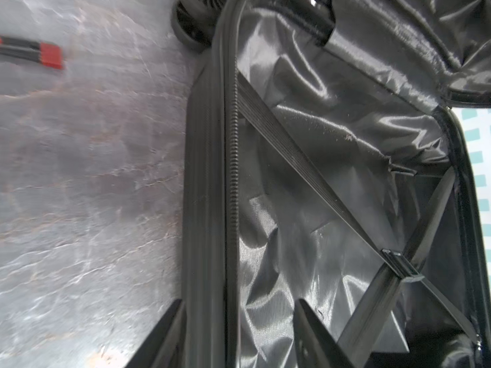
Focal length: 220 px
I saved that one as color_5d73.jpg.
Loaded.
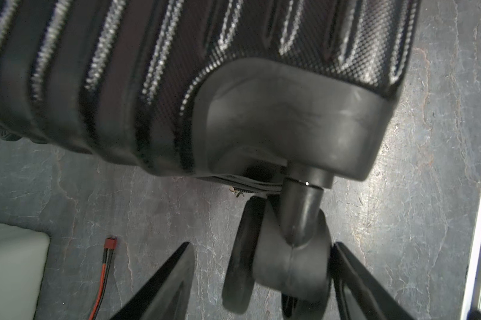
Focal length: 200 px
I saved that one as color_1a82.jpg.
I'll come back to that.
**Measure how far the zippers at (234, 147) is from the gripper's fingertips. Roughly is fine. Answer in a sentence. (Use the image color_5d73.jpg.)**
Measured from the fingertips, the zippers at (234, 147) is 7 centimetres away.

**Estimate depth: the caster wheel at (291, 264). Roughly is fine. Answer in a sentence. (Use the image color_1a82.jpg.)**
The distance from the camera to the caster wheel at (291, 264) is 8 centimetres.

